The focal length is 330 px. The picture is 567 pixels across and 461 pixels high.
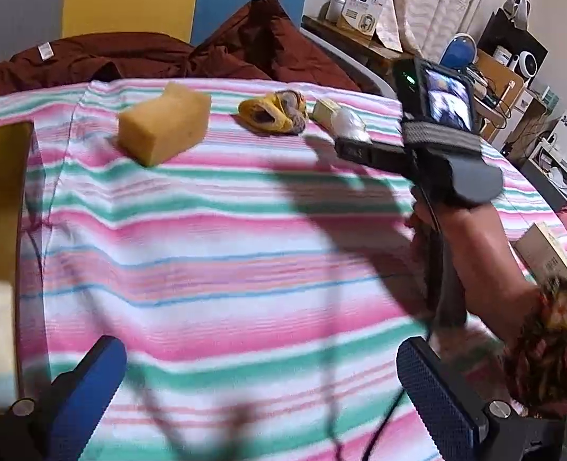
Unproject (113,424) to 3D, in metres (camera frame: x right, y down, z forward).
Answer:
(-0.085, 0.099, 0.127)

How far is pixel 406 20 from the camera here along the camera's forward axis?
1141 millimetres

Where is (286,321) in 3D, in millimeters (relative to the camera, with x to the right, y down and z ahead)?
(2, 58, 203)

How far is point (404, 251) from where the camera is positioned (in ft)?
0.958

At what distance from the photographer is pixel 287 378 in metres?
0.176

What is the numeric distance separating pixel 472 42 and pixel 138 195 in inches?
90.50

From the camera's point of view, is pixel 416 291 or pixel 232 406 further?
pixel 416 291

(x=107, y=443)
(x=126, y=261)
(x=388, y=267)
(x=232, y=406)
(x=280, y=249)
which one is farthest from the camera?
(x=388, y=267)

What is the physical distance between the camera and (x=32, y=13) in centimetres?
51.2

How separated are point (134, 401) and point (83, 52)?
85.3 cm

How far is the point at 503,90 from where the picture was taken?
167.9 centimetres

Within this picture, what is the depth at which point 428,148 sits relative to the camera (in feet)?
0.703

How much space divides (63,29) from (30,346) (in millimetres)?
899

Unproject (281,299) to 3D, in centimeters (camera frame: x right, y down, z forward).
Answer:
(-0.1, 4.6, 21.4)

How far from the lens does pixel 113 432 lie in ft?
0.407

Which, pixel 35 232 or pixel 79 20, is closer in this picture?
pixel 35 232

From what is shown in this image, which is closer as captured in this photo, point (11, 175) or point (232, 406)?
point (232, 406)

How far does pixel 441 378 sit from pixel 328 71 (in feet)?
2.769

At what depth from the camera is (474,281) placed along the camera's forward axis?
212 millimetres

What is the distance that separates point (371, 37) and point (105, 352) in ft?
4.730

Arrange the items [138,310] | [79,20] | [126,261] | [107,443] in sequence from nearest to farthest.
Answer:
[107,443] < [138,310] < [126,261] < [79,20]

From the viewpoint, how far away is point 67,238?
0.187m

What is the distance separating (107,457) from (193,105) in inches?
10.78
